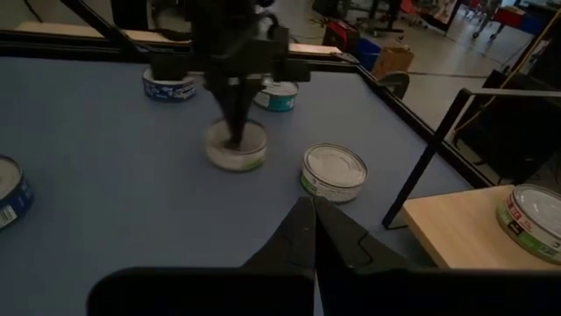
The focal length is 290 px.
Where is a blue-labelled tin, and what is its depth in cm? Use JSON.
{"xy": [16, 194], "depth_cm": 25.7}
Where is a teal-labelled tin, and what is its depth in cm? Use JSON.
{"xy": [275, 99], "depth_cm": 49.2}
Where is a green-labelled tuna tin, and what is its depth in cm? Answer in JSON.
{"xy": [529, 211], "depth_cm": 29.1}
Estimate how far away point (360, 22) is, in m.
4.758
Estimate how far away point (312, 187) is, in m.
0.352
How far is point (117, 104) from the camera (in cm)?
43.5
